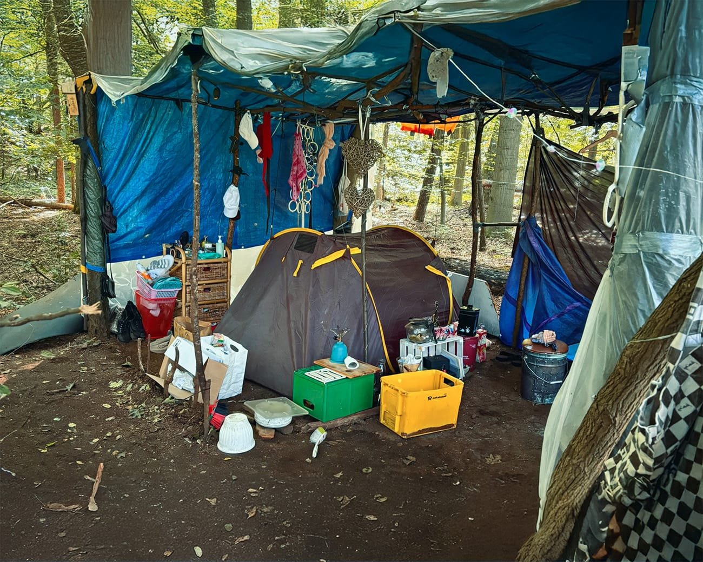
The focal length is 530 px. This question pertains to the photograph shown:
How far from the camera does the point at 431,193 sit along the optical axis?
13445 millimetres

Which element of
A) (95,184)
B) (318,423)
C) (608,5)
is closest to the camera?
(608,5)

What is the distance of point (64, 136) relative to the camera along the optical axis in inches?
362

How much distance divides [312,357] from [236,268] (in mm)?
2672

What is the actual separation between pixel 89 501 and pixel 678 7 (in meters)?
3.57

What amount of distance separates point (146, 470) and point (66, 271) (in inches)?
213

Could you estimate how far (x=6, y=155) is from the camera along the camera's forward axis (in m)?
8.88

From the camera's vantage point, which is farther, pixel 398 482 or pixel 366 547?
pixel 398 482

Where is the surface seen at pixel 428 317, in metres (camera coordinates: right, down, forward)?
(0.73, 0.35, 5.00)

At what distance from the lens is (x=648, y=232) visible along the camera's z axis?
1993 mm

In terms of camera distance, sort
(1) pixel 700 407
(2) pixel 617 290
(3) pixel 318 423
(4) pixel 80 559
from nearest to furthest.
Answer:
(1) pixel 700 407, (2) pixel 617 290, (4) pixel 80 559, (3) pixel 318 423

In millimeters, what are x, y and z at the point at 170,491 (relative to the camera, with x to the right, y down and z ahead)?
(-1041, 1212, 3033)

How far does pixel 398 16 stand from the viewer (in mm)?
2945

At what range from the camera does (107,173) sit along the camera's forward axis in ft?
18.4

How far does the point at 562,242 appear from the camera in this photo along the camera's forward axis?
18.1 ft

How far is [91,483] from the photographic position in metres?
3.07

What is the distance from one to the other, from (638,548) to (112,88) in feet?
17.0

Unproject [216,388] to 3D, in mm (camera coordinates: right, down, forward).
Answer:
(-1030, 820, 4008)

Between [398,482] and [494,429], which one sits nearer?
[398,482]

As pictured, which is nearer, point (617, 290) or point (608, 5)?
point (617, 290)

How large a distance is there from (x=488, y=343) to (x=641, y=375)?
4.00 metres

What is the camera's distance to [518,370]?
529 cm

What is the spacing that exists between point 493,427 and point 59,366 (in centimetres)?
390
